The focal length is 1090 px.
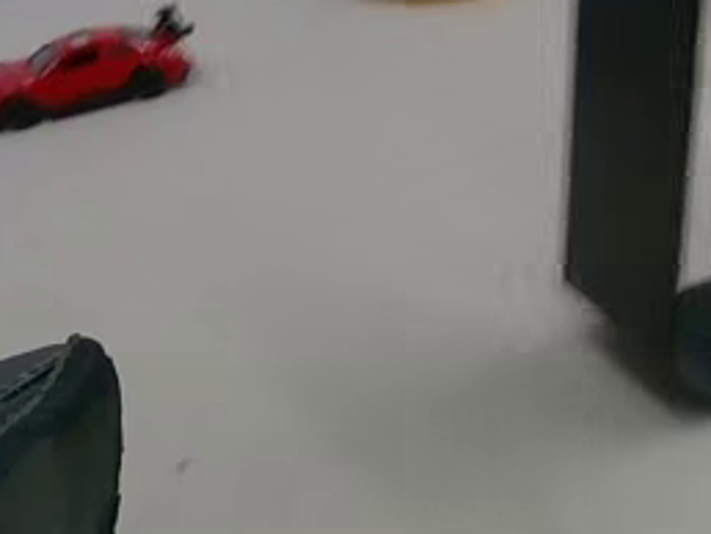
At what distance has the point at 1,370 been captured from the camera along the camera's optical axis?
0.284 feet

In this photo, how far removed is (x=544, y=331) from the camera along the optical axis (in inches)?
10.95

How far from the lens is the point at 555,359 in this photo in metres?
0.267

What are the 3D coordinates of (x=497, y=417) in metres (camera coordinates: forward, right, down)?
(0.251, 0.033, 0.036)

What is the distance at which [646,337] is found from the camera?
9.83 inches

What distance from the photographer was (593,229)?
0.254m

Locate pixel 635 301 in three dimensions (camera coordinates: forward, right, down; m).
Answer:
(0.249, 0.065, 0.008)

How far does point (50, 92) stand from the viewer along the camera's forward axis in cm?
47.4

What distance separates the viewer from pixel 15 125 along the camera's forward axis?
46.8cm

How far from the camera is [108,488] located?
0.094 m

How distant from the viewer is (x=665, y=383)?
0.255 m
